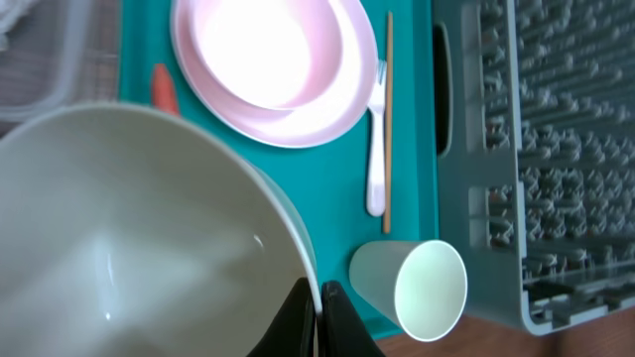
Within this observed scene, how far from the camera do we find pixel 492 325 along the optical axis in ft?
1.301

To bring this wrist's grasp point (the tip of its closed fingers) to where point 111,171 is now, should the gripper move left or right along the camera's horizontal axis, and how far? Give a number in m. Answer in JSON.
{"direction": "left", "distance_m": 0.073}

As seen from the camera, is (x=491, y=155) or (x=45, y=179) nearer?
(x=45, y=179)

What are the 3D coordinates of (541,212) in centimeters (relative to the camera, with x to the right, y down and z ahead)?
(29.9, 4.4, 42.9)

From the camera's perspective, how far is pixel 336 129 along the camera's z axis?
0.298 meters

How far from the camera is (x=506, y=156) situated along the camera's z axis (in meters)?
0.292

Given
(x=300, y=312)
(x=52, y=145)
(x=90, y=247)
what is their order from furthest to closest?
(x=90, y=247) > (x=52, y=145) > (x=300, y=312)

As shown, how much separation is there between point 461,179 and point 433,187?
0.032 m

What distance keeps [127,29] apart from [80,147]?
17.6 cm

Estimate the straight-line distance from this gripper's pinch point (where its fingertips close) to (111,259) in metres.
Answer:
0.085

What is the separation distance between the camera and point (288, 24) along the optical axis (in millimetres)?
295

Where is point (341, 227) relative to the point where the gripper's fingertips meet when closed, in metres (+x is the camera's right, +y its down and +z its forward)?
(0.024, 0.013, 0.218)

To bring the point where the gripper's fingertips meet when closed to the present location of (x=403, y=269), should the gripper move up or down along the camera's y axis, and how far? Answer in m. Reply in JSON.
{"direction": "down", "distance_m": 0.033}

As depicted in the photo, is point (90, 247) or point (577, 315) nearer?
point (90, 247)

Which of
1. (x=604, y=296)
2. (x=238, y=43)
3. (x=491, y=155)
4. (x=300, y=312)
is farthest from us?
(x=604, y=296)

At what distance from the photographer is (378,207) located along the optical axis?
32.3cm

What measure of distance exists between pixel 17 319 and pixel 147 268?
0.129ft

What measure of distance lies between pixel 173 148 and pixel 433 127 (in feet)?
1.010

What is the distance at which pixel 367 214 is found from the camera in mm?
327

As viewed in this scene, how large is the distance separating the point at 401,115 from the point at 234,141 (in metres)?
0.184

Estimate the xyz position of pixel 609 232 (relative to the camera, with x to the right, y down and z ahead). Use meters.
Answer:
(0.452, 0.082, 0.496)

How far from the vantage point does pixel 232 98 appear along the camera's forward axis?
0.857ft

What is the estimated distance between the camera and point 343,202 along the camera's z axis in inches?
12.42

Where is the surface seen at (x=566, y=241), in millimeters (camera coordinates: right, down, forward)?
(345, 86, 444)

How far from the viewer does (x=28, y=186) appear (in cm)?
10.2

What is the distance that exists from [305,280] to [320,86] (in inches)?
8.94

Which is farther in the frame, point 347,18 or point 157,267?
point 347,18
